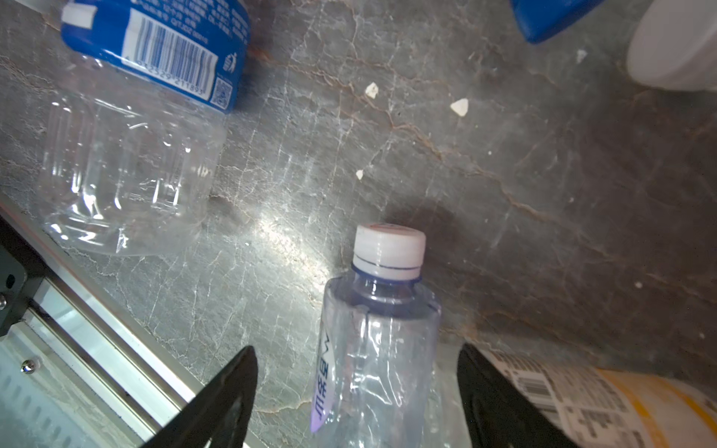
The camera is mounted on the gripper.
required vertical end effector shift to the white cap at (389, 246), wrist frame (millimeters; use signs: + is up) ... 31
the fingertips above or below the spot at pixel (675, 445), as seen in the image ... above
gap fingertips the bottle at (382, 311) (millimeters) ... 20
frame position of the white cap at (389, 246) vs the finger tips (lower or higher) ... higher
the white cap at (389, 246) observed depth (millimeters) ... 104
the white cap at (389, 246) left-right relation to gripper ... right
